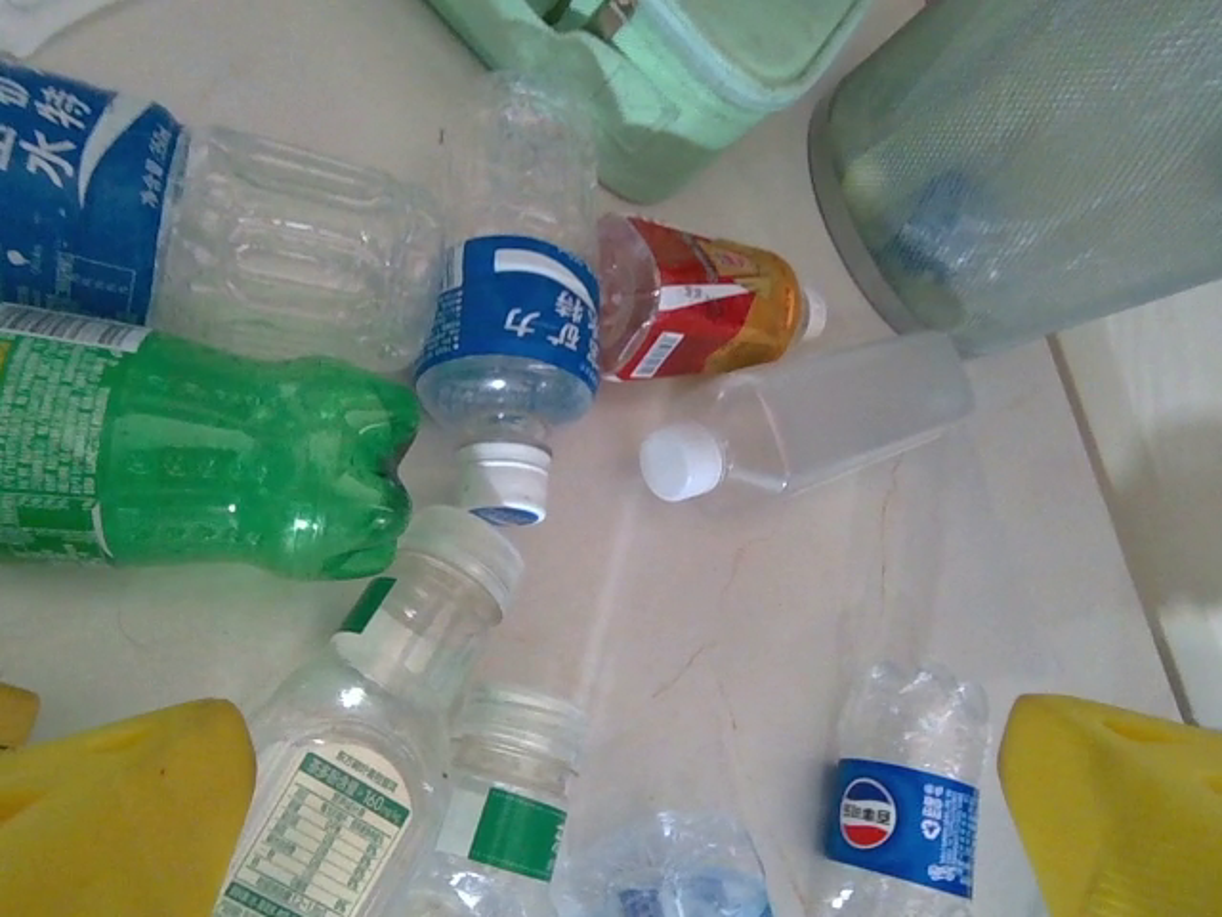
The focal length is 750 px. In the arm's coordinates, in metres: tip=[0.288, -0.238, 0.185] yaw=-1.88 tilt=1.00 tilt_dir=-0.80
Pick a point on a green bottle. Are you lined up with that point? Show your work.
Green bottle: pixel (193, 447)
Where the gripper would land, going straight down: (353, 749)
Error right in the image: about -0.046 m
Error up in the image: about 0.064 m
Image right, in the arm's axes = (cos(yaw), sin(yaw)) = (cos(-1.88), sin(-1.88)) = (-0.304, -0.953)
Image up, in the arm's axes = (-sin(yaw), cos(yaw)) = (0.953, -0.304)
Move = error right * image right + error up * image up = -0.046 * (-0.304, -0.953) + 0.064 * (0.953, -0.304) = (0.075, 0.024) m
Goal = tip + move = (0.288, -0.238) + (0.075, 0.024) = (0.363, -0.214) m
Distance to move = sqrt(0.075^2 + 0.024^2) = 0.079 m
Lined up (within 0.02 m)? 0.079 >= 0.02, so no
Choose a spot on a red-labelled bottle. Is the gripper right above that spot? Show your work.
Red-labelled bottle: pixel (697, 316)
Where the gripper would land, going straight down: (353, 749)
Error right in the image: about 0.112 m
Error up in the image: about 0.156 m
Image right, in the arm's axes = (cos(yaw), sin(yaw)) = (cos(-1.88), sin(-1.88)) = (-0.304, -0.953)
Image up, in the arm's axes = (-sin(yaw), cos(yaw)) = (0.953, -0.304)
Move = error right * image right + error up * image up = 0.112 * (-0.304, -0.953) + 0.156 * (0.953, -0.304) = (0.115, -0.154) m
Goal = tip + move = (0.288, -0.238) + (0.115, -0.154) = (0.403, -0.392) m
Distance to move = sqrt(0.115^2 + (-0.154)^2) = 0.192 m
Lined up (within 0.02 m)? 0.192 >= 0.02, so no
